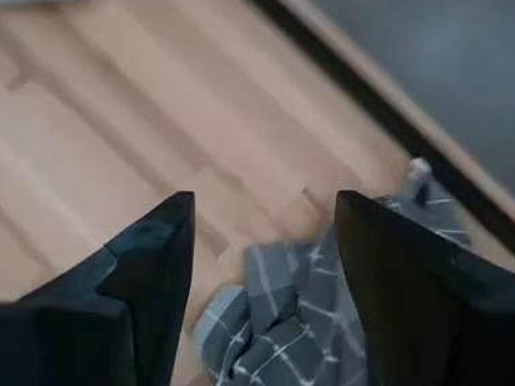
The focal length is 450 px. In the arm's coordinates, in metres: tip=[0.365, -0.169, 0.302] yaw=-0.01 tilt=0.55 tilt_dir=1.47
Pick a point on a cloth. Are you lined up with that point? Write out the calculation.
Cloth: at (277, 334)
Where the gripper would land: (221, 225)
Gap right in the picture ≈ 0.047 m
Gap up in the picture ≈ -0.091 m
Picture right, in the arm's axes = (cos(yaw), sin(yaw)) = (cos(-0.01), sin(-0.01)) = (1.000, -0.010)
Picture up, in the arm's axes = (-sin(yaw), cos(yaw)) = (0.010, 1.000)
Move = gap right × picture right + gap up × picture up = 0.047 × (1.000, -0.010) + (-0.091) × (0.010, 1.000) = (0.046, -0.091) m
New position = tip + move = (0.365, -0.169) + (0.046, -0.091) = (0.411, -0.260) m
Length of the move = √(0.046² + (-0.091)²) = 0.102 m
Lined up (within 0.02 m)? 0.102 ≥ 0.02, so no
